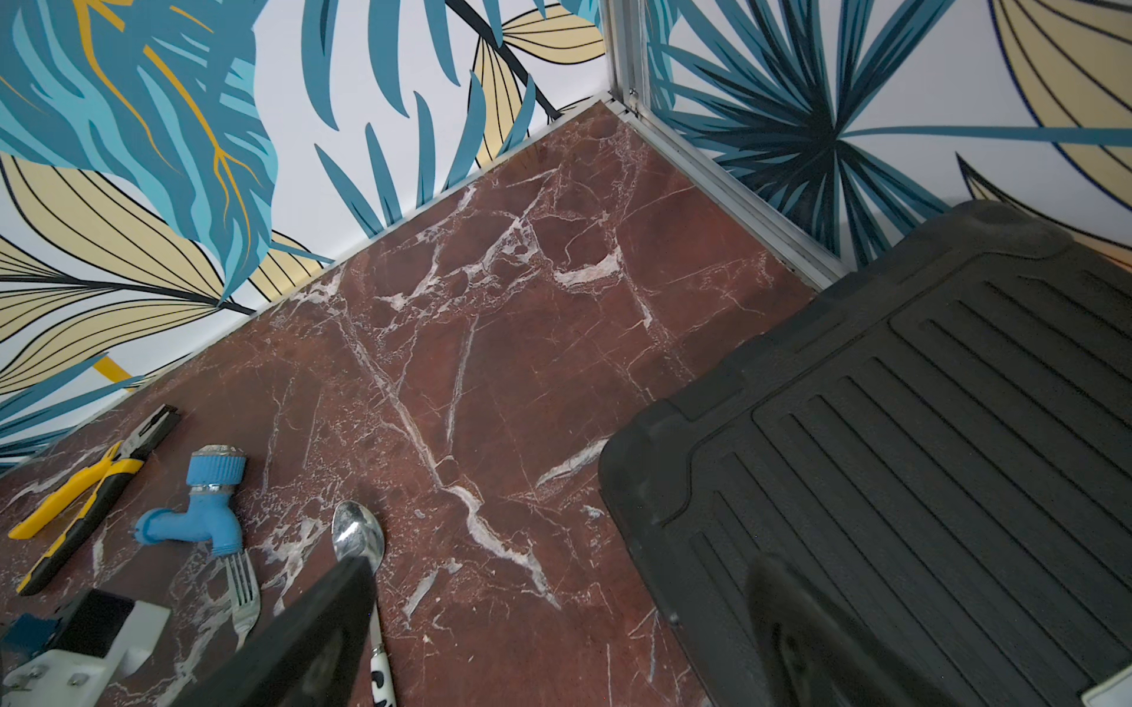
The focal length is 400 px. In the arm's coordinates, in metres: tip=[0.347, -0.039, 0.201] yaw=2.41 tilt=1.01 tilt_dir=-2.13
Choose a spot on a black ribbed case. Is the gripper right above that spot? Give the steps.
Black ribbed case: pixel (918, 458)
Where the gripper would land: (635, 589)
Gap right in the picture ≈ 0.138 m
Gap up in the picture ≈ 0.047 m
Picture right, in the arm's axes = (cos(yaw), sin(yaw)) = (cos(2.41), sin(2.41)) = (-0.744, 0.668)
Picture up, in the arm's axes = (-sin(yaw), cos(yaw)) = (-0.668, -0.744)
Move = gap right × picture right + gap up × picture up = 0.138 × (-0.744, 0.668) + 0.047 × (-0.668, -0.744) = (-0.134, 0.057) m
New position = tip + move = (0.347, -0.039) + (-0.134, 0.057) = (0.213, 0.018) m
Length of the move = √((-0.134)² + 0.057²) = 0.146 m
Lined up (within 0.02 m)? 0.146 ≥ 0.02, so no
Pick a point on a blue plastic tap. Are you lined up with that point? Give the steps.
Blue plastic tap: pixel (196, 521)
Where the gripper would land: (635, 589)
Gap right in the picture ≈ -0.350 m
Gap up in the picture ≈ 0.041 m
Picture right, in the arm's axes = (cos(yaw), sin(yaw)) = (cos(2.41), sin(2.41)) = (-0.744, 0.668)
Picture up, in the arm's axes = (-sin(yaw), cos(yaw)) = (-0.668, -0.744)
Move = gap right × picture right + gap up × picture up = -0.350 × (-0.744, 0.668) + 0.041 × (-0.668, -0.744) = (0.233, -0.264) m
New position = tip + move = (0.347, -0.039) + (0.233, -0.264) = (0.580, -0.303) m
Length of the move = √(0.233² + (-0.264)²) = 0.352 m
Lined up (within 0.02 m)? 0.352 ≥ 0.02, so no
